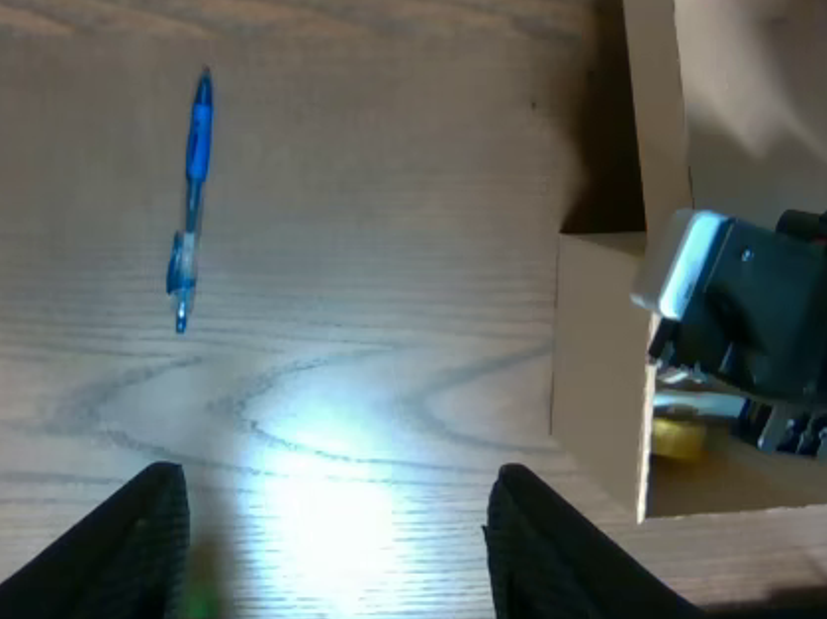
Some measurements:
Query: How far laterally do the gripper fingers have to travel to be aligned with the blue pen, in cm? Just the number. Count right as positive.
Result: -8.6
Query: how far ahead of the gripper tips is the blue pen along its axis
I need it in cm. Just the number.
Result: 25.8
